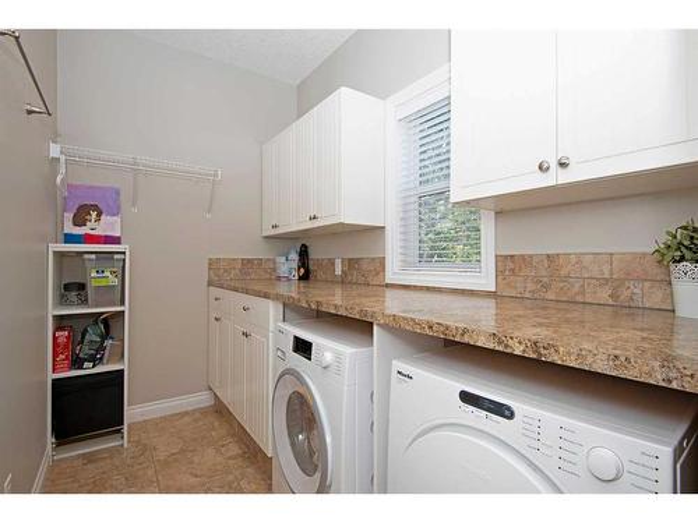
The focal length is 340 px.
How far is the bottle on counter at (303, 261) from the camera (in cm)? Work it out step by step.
Edges: (304, 243), (303, 280)
Actual span ≈ 31.3 cm
Span in the image = √((304 - 303)² + (280 - 243)²) = 37 px
Distance from the camera = focal length · actual span / span in the image = 340 · 31.3 / 37 = 287.6 cm
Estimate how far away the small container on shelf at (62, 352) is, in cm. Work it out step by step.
Edges: (62, 325), (62, 373)
Actual span ≈ 26.8 cm
Span in the image = 373 - 325 = 48 px
Distance from the camera = focal length · actual span / span in the image = 340 · 26.8 / 48 = 189.8 cm
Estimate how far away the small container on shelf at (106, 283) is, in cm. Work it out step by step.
Edges: (103, 253), (103, 307)
Actual span ≈ 32.4 cm
Span in the image = 307 - 253 = 54 px
Distance from the camera = focal length · actual span / span in the image = 340 · 32.4 / 54 = 204.0 cm
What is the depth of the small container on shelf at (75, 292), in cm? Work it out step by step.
Edges: (60, 293), (87, 293)
Actual span ≈ 16.8 cm
Span in the image = 87 - 60 = 27 px
Distance from the camera = focal length · actual span / span in the image = 340 · 16.8 / 27 = 211.6 cm
